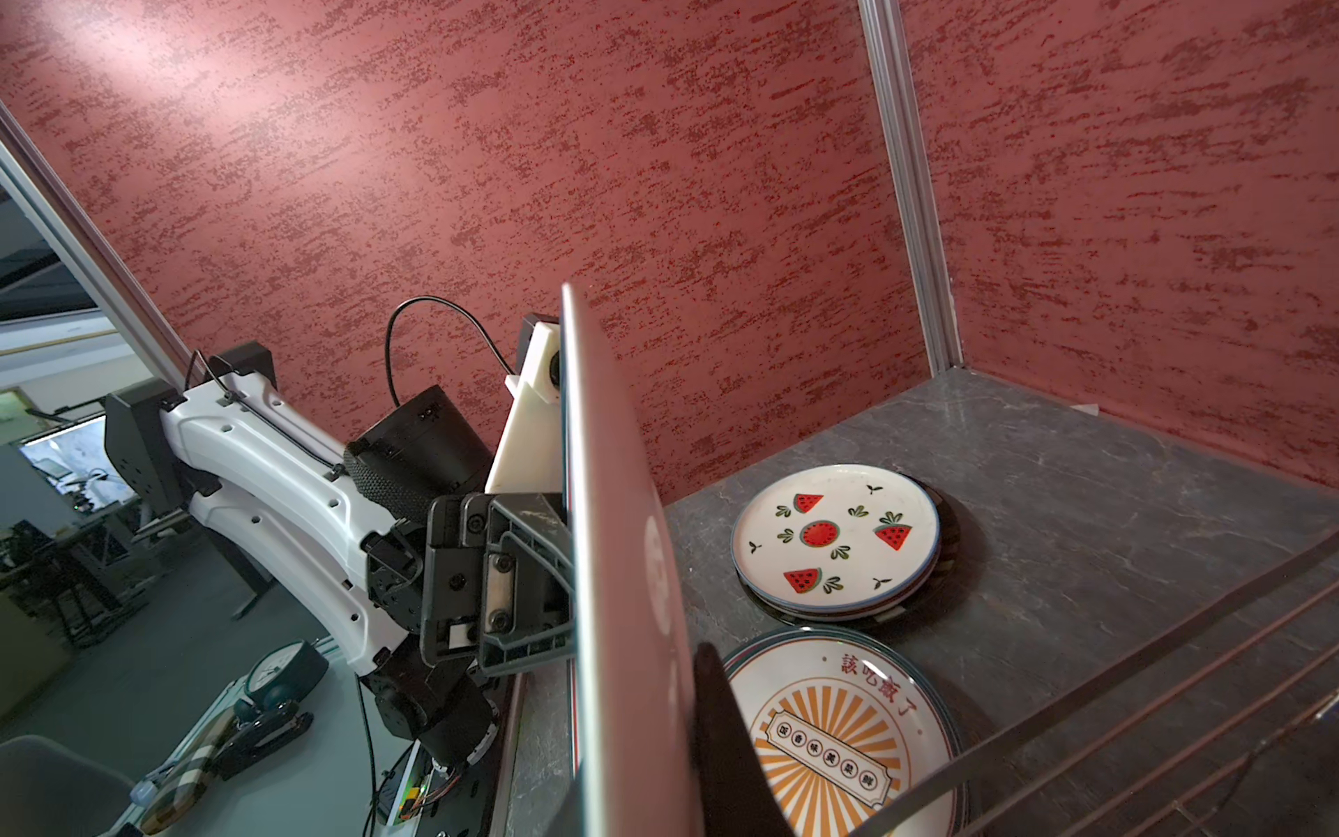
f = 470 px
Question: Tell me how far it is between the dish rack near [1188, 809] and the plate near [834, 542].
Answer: I get 26.6 centimetres.

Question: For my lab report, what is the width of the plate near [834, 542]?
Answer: 20.4 centimetres wide.

